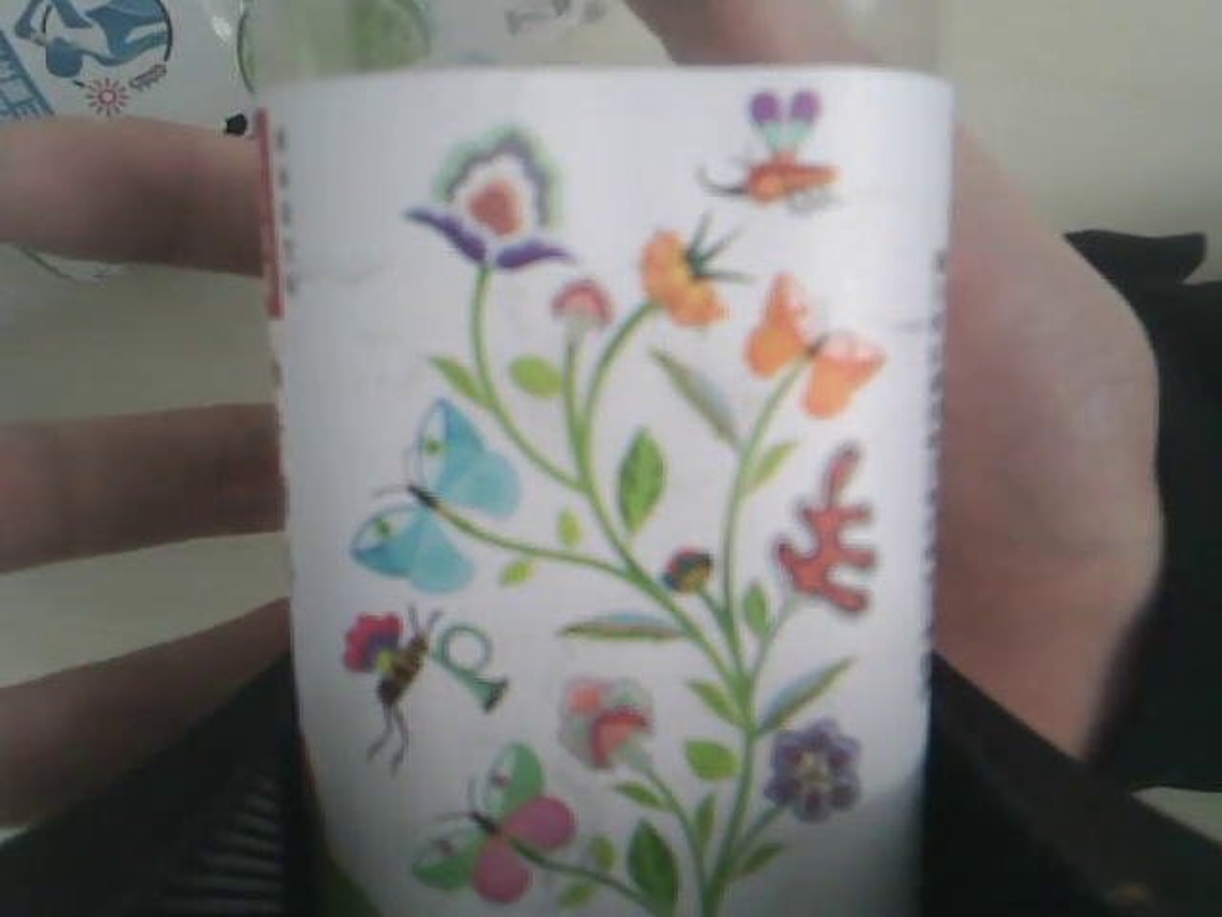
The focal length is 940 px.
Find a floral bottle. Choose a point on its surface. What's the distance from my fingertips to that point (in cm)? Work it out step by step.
Where the fingertips would meet: at (619, 686), depth ≈ 12.0 cm
Floral bottle: at (611, 478), depth ≈ 6.9 cm
Forward = object depth - fingertip depth = 6.9 - 12.0 = -5.1 cm
Right of the fingertips ≈ -0.1 cm
Down from the fingertips ≈ -3.0 cm
Straight-line distance = √(forward² + right² + down²) = √((-5.1)² + (-0.1)² + (-3.0)²) = 5.9 cm
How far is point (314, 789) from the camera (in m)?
0.086
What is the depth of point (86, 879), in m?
0.063
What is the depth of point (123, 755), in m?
0.109
